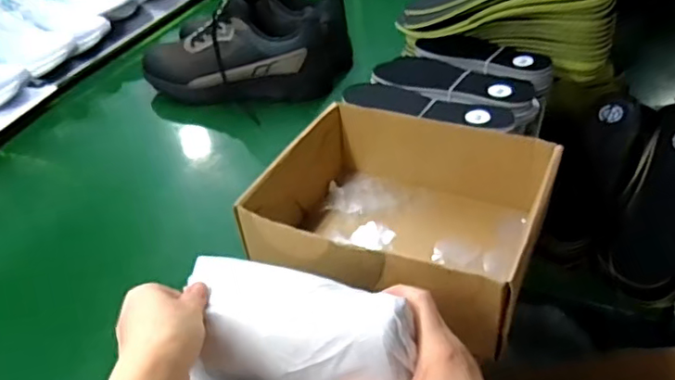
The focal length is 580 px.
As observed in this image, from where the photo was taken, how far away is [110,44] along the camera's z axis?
3.652 feet

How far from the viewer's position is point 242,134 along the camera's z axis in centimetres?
87.5

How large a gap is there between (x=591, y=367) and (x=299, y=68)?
24.97 inches

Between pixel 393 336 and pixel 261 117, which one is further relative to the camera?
pixel 261 117

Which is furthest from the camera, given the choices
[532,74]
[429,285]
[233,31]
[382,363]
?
[233,31]

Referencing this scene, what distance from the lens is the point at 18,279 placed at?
67.6 centimetres

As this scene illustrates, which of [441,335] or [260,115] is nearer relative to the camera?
[441,335]

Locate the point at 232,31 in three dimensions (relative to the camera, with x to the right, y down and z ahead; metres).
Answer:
(-0.162, -0.245, 0.888)

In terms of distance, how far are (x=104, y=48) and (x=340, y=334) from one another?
2.920 feet

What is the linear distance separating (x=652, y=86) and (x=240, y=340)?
228.5 centimetres

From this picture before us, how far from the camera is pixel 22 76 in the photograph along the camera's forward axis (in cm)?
91.6

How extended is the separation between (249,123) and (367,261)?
462mm

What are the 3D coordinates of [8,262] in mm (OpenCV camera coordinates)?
(-392, 87, 687)

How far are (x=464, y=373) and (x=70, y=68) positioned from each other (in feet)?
2.947

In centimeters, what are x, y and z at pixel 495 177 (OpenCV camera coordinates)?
(17.6, -1.4, 64.2)

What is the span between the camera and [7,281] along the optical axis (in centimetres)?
67.2

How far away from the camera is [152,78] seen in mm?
935

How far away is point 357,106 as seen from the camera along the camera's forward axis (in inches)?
26.82

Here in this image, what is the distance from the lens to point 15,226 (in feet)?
2.357

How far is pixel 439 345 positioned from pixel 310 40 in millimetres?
607

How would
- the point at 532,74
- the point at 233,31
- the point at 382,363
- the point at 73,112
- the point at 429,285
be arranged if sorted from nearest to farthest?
the point at 382,363 → the point at 429,285 → the point at 532,74 → the point at 233,31 → the point at 73,112

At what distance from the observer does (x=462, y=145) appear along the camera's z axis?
652mm
